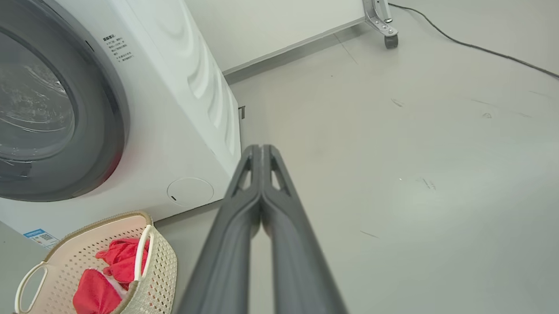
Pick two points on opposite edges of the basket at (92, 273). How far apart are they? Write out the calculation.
Actual size ≈ 31.8 cm
Edges: (27, 273), (176, 273)
Size in the image = 176 - 27 = 149 px
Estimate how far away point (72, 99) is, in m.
0.476
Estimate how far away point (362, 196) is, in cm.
57.9
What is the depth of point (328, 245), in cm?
53.0
